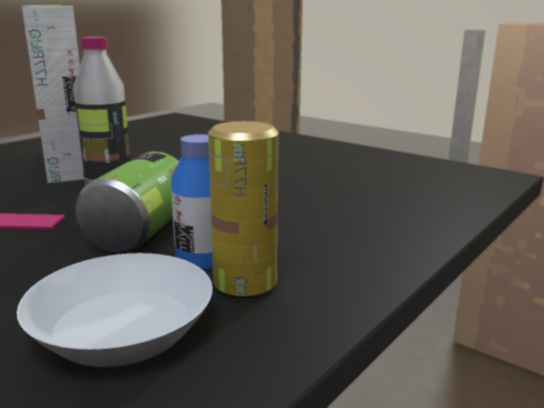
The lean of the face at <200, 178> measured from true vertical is 30°.
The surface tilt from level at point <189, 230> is 90°.
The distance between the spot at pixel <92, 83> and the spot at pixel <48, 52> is 8 cm.
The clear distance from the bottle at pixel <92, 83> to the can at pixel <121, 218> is 8 cm.
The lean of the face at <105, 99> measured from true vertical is 0°.
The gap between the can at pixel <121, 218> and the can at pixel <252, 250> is 8 cm.
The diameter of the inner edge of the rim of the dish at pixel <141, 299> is 13 cm.
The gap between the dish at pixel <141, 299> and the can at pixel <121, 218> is 4 cm.
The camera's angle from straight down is 70°.
